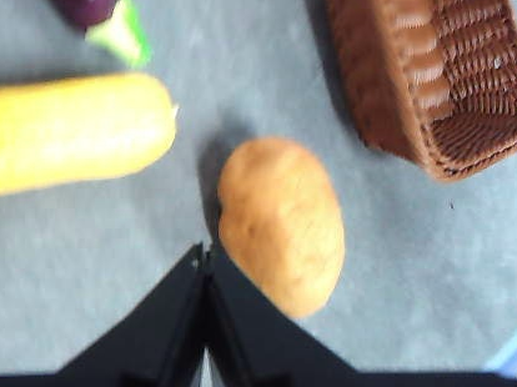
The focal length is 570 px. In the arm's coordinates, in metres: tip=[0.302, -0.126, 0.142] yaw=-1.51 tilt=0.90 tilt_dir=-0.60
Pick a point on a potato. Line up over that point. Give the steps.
Potato: pixel (281, 224)
Going straight down, the gripper lands at: (9, 294)
Error right in the picture ≈ 0.109 m
Error up in the picture ≈ 0.033 m
Picture right, in the arm's axes = (cos(yaw), sin(yaw)) = (cos(-1.51), sin(-1.51)) = (0.061, -0.998)
Picture up, in the arm's axes = (-sin(yaw), cos(yaw)) = (0.998, 0.061)
Move = error right × picture right + error up × picture up = 0.109 × (0.061, -0.998) + 0.033 × (0.998, 0.061) = (0.040, -0.107) m
Goal = tip + move = (0.302, -0.126) + (0.040, -0.107) = (0.342, -0.233) m
Distance to move = √(0.040² + (-0.107)²) = 0.114 m
Lined up to begin with (within 0.02 m)? 0.114 ≥ 0.02, so no
